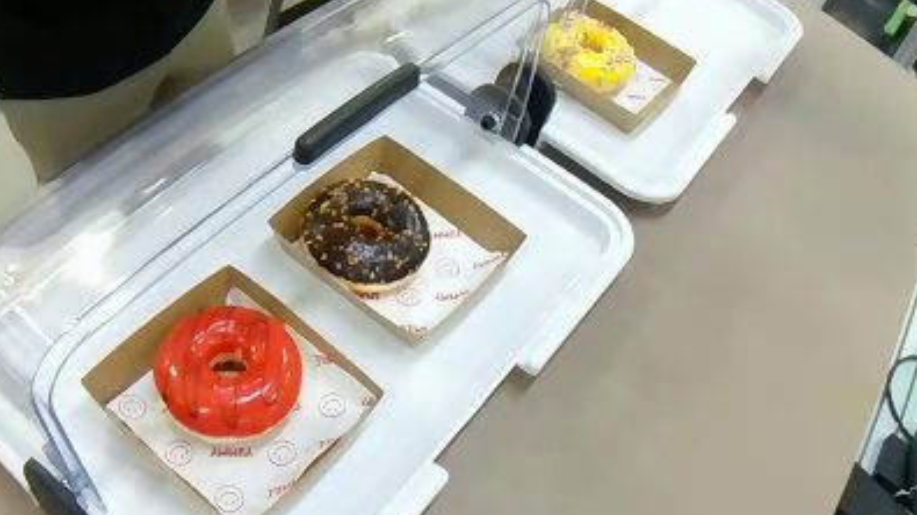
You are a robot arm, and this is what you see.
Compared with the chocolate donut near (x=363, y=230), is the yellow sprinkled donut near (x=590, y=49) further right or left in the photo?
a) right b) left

a

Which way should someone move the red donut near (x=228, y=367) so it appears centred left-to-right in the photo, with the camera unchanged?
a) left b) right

b

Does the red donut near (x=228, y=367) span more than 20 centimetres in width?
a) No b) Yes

a

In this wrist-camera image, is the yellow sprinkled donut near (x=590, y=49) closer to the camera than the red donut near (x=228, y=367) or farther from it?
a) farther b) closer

a

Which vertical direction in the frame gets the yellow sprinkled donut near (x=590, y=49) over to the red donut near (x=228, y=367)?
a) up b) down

b

